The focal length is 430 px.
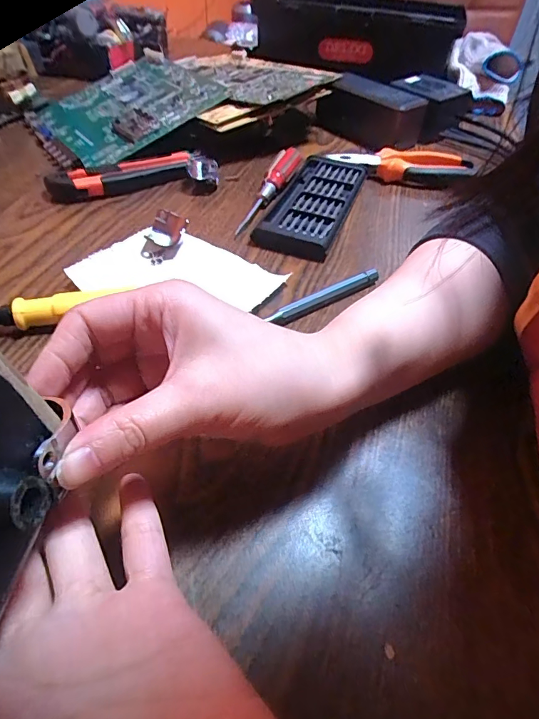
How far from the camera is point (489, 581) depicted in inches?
7.47

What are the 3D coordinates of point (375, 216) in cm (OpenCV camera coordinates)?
(10.0, -13.5, 40.6)

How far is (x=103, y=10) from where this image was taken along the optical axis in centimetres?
60.9

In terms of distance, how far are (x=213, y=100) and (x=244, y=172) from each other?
9.2cm

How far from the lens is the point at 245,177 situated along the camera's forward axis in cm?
45.3

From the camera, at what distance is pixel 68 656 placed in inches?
4.71

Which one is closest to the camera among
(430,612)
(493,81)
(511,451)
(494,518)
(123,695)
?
(123,695)

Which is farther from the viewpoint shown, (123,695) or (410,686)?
(410,686)

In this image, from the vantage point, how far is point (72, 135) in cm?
47.7

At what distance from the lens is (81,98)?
0.53 meters

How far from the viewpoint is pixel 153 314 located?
0.17 meters

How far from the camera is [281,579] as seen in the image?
188 mm

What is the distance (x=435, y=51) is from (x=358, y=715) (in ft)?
2.53

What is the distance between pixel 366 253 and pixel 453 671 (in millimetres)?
290

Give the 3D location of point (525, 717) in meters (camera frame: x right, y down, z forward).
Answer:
(0.093, 0.130, 0.157)

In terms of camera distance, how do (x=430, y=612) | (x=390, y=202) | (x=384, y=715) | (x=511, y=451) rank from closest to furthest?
(x=384, y=715) → (x=430, y=612) → (x=511, y=451) → (x=390, y=202)

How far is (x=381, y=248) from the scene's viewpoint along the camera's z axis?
37.1 cm

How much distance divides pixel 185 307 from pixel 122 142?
36.7 cm

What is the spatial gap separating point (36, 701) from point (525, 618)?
7.15 inches

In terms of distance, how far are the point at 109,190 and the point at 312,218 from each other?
19.3cm

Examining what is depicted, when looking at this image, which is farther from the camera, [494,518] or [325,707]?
[494,518]

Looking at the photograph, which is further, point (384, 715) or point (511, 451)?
point (511, 451)

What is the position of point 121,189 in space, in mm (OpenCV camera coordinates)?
(-140, -160, 408)
